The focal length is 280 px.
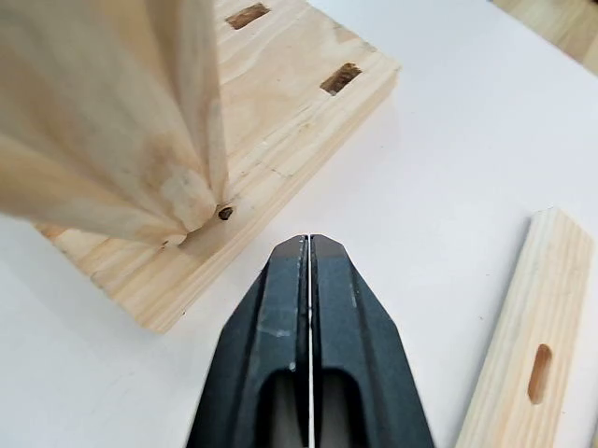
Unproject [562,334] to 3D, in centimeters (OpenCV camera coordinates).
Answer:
(14.6, 5.9, 16.1)

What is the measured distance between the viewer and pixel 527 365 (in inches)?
5.89

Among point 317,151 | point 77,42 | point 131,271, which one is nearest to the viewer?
point 77,42

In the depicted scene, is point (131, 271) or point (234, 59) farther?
point (234, 59)

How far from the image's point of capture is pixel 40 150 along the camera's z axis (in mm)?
60

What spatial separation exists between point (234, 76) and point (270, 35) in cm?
4.5

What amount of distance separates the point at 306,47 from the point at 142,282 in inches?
7.22

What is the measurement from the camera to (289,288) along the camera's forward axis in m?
0.066

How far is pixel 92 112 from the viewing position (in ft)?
0.203

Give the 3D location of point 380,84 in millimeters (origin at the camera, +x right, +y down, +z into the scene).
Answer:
(52, -103, 201)

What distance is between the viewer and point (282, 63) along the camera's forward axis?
0.628 ft

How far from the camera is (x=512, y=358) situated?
0.494 feet

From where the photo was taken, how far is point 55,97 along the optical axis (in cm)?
5.4

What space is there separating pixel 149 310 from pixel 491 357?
18.1cm

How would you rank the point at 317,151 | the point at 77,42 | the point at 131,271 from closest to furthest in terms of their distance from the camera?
1. the point at 77,42
2. the point at 131,271
3. the point at 317,151

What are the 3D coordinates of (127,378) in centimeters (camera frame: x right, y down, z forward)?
(-8.8, 7.2, 13.9)

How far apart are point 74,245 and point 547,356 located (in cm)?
25.0

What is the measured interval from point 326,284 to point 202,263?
91 mm

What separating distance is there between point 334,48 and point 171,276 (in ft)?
0.616

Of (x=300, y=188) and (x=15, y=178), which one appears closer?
(x=15, y=178)

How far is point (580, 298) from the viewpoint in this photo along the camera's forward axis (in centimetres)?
17.2

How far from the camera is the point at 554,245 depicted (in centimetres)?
18.5
